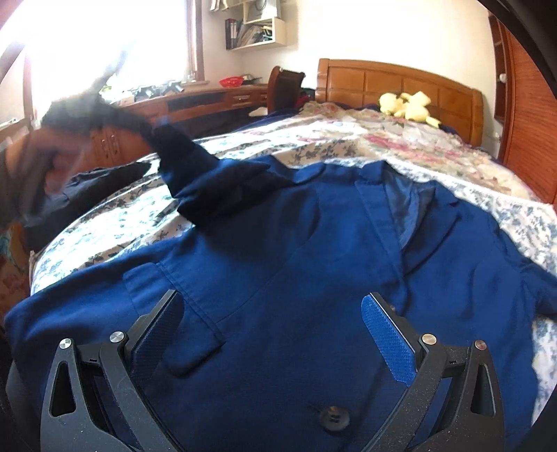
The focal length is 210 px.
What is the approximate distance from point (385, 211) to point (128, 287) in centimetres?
34.3

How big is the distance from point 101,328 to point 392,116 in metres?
1.630

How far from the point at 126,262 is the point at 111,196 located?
29.1 cm

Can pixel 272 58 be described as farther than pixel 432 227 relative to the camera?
Yes

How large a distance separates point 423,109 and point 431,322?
1.601 meters

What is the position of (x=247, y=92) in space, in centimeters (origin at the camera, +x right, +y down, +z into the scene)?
(-20.4, -112.8, 148.9)

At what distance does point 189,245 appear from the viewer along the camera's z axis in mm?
232

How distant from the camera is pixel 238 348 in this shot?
0.131 meters

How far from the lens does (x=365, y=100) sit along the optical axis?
1.359 meters

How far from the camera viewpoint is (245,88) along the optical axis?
1.459 metres

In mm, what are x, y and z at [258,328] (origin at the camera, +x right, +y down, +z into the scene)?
(-11, 73, 146)

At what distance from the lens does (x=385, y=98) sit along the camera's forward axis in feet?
3.799

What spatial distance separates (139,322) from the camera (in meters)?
0.073

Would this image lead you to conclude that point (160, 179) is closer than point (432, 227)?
No

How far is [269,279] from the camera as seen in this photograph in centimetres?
18.9

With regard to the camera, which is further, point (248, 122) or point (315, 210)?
point (248, 122)

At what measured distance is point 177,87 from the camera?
3.603 ft

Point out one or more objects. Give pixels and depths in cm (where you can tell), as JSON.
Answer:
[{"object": "wooden desk", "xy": [216, 101], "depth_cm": 128.3}, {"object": "bed", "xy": [115, 223], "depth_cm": 28.5}, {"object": "dark button", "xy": [334, 419]}, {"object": "yellow plush toy", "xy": [407, 104], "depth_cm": 110.4}, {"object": "wooden headboard", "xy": [400, 83], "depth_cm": 114.9}]
